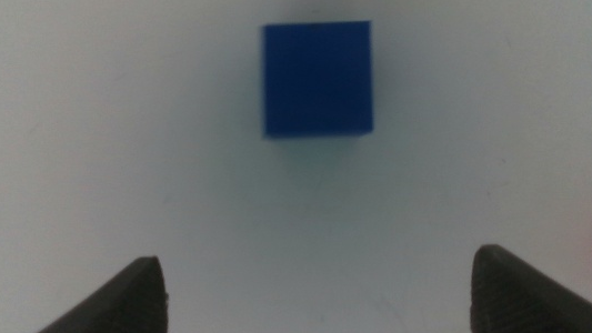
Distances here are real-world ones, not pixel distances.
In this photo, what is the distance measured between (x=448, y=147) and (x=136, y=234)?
181 millimetres

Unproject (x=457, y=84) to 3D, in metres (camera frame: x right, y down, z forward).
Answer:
(0.091, -0.046, 0.283)

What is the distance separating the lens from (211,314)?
0.920ft

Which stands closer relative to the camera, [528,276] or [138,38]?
[528,276]

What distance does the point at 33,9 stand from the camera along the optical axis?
0.930 feet

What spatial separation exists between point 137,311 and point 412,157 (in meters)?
0.21

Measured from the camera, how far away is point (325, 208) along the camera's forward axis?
28.2cm

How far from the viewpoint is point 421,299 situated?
282 millimetres

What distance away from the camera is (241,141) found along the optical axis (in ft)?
0.93

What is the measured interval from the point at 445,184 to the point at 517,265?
0.18 metres

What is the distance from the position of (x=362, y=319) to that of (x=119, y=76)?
0.19 meters

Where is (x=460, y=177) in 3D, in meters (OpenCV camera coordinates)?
(0.093, 0.006, 0.282)

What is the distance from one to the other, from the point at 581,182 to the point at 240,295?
0.20 m

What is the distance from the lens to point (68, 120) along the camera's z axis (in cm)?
28.2

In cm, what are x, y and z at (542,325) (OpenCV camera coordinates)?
(4.3, 2.8, 8.8)

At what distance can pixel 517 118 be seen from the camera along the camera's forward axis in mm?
282

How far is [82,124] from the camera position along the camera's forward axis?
0.28 metres

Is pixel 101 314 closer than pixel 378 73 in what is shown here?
Yes

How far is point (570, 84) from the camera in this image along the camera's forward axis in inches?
11.11

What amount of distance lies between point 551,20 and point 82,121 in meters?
0.27

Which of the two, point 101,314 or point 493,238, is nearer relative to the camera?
point 101,314
